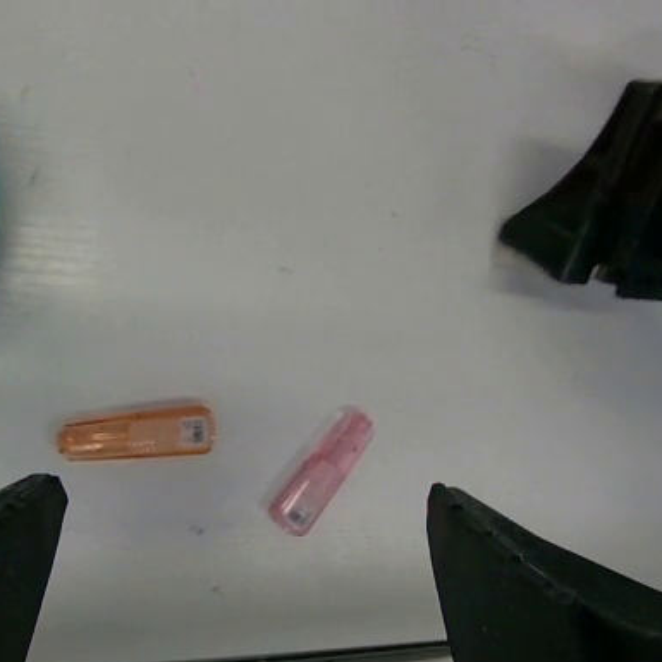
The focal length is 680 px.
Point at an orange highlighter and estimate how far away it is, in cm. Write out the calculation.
Position in the image: (177, 429)
Edges: (58, 438), (213, 427)
Apparent size = sqrt((213 - 58)^2 + (438 - 427)^2) = 155 px
Actual size: about 8.3 cm
Distance from the camera = focal length * actual size / apparent size = 680 * 8.3 / 155 = 36.4 cm
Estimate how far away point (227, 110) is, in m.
0.37
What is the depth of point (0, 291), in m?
0.35
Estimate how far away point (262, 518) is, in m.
0.41
